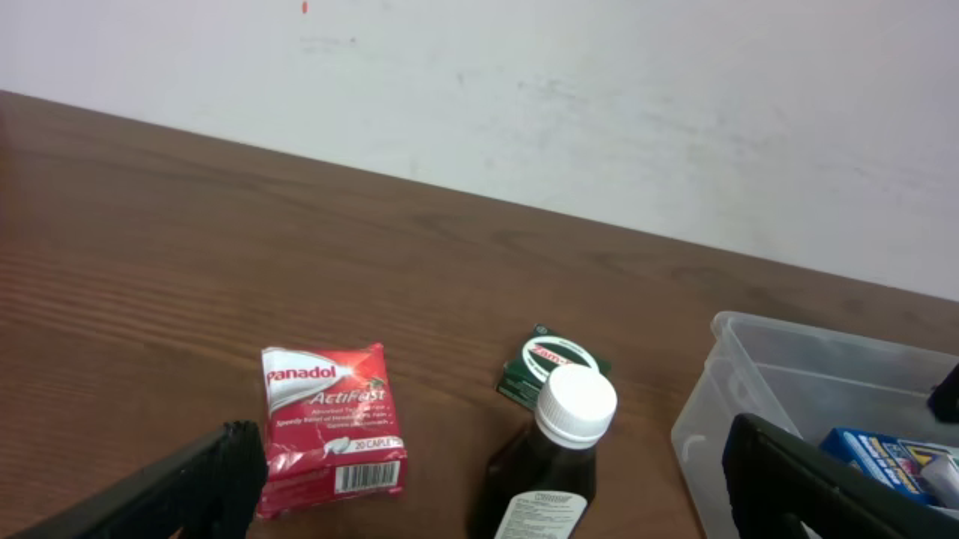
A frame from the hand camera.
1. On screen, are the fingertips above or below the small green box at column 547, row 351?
below
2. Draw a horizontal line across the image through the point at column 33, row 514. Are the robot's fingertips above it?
yes
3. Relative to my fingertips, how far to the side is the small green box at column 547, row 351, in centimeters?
right: 4.6 cm
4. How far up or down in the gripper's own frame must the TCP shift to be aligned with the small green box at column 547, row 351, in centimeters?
down: 13.3 cm
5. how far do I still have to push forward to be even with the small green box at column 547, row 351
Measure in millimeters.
217 mm
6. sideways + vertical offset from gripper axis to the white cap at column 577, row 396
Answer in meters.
right: 0.038 m / down: 0.058 m
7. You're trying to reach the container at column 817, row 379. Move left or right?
right
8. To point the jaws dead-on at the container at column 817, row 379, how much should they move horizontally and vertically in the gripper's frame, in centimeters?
right: 21.7 cm / down: 12.9 cm
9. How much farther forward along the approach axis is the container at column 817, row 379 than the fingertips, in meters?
0.180 m
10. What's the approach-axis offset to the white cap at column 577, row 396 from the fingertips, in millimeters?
82 mm
